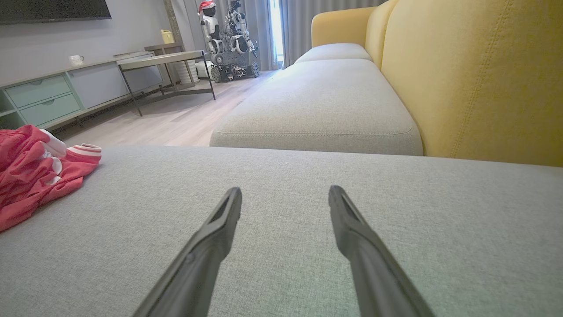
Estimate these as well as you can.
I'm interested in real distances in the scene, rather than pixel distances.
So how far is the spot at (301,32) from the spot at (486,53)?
Close to 345.3 cm.
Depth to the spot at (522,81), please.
Looks like 32.5 cm.
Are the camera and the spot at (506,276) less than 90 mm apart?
nope
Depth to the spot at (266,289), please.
The camera is 16.6 cm from the spot at (266,289).
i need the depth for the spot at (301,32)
Approximately 319.7 cm.
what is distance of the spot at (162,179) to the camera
Estimated at 32.2 cm.
